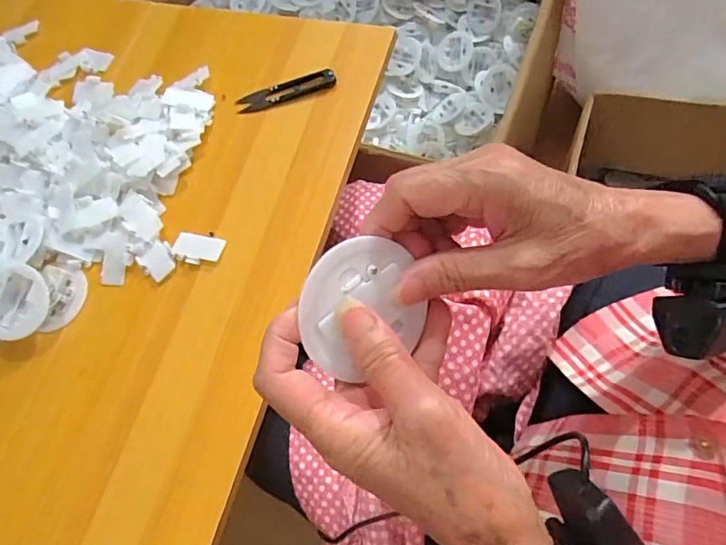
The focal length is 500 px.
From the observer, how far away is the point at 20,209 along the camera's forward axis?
491 mm

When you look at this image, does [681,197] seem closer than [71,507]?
Yes

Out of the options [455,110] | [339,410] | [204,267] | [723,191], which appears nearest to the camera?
[339,410]

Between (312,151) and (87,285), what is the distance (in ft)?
0.80

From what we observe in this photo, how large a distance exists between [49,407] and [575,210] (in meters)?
0.45

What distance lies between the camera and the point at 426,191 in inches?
8.65

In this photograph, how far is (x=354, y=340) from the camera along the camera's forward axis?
22.1 cm

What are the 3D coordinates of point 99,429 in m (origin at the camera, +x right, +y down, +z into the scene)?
(-0.220, 0.131, 0.417)

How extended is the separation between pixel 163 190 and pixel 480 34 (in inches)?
26.80

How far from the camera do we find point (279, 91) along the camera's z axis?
1.638 feet

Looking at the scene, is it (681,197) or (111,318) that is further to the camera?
(111,318)

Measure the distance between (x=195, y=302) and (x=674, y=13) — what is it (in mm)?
771

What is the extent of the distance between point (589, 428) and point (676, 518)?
0.08 m

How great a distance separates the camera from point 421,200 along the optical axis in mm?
221

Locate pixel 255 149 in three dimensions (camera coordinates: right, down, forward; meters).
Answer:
(-0.105, -0.120, 0.487)

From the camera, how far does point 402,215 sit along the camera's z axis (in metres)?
0.23

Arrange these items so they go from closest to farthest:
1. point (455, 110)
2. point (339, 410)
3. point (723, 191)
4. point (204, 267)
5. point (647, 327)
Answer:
point (339, 410)
point (723, 191)
point (647, 327)
point (204, 267)
point (455, 110)

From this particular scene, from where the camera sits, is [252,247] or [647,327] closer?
[647,327]

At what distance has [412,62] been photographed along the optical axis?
88.9 cm

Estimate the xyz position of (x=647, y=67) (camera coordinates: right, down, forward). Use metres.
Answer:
(0.441, -0.318, 0.777)

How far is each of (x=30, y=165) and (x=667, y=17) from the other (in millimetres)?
850

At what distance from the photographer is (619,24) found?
0.76 m

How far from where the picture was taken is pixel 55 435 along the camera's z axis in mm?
423
